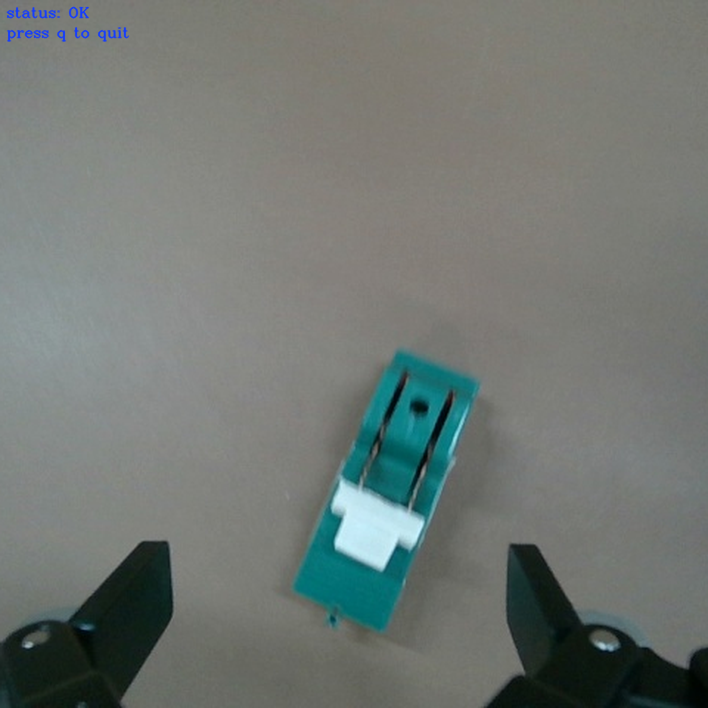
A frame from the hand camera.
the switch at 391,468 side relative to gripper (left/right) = Right
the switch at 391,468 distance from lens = 25 cm
